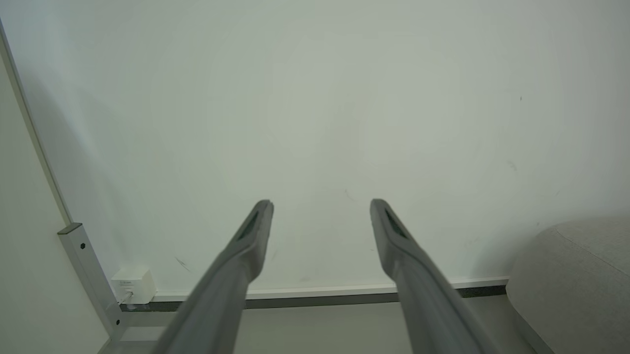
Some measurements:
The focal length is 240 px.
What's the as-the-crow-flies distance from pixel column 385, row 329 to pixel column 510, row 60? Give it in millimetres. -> 734 millimetres
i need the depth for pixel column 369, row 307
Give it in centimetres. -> 73.0 centimetres
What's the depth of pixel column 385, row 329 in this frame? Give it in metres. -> 0.659 metres
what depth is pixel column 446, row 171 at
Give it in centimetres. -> 59.9 centimetres
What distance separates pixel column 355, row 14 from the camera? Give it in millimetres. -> 477 millimetres
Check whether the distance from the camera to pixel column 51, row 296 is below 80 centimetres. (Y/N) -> Y
